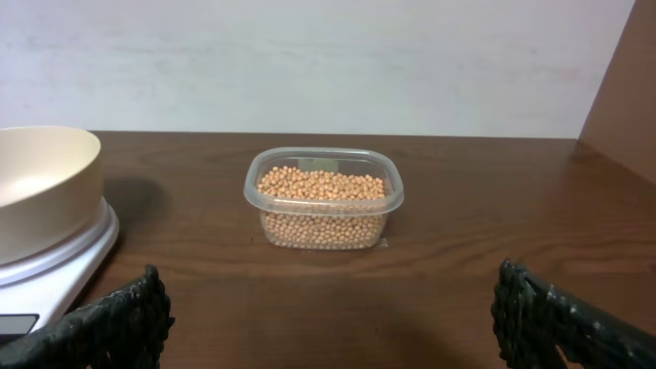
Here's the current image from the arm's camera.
### If a hook dragged the bowl at <51, 170> horizontally until it lined up with the picture's centre, would it move right or left?
Right.

### If you push the small white digital scale at <44, 280> toward the centre of the photo, on which side of it are you, left or right?
Left.

